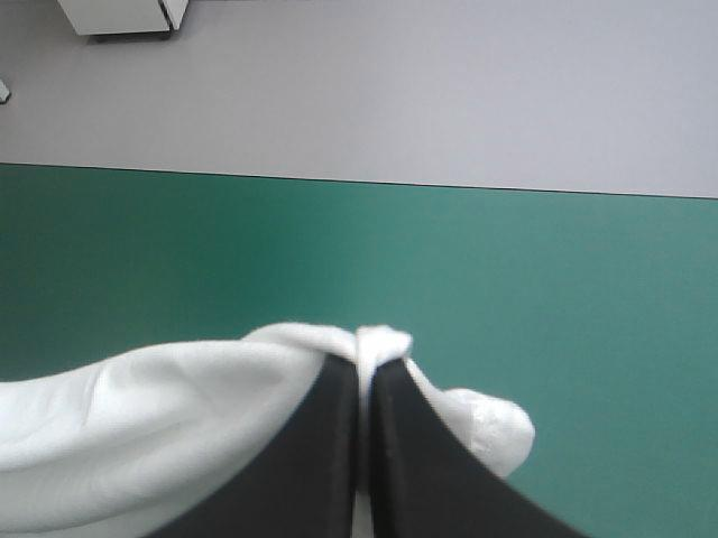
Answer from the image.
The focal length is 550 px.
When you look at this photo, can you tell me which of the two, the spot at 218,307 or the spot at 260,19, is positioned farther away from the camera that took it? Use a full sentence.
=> Of the spot at 218,307 and the spot at 260,19, the one with the larger depth is the spot at 260,19.
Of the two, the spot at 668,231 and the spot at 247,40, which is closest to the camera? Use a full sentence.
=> Of the spot at 668,231 and the spot at 247,40, nearest the camera position is the spot at 668,231.
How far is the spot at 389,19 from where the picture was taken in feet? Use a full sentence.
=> From the viewpoint of this photo, the spot at 389,19 is 7.6 ft away.
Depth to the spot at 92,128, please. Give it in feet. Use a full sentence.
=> Relative to the camera, the spot at 92,128 sits at a depth of 6.8 ft.
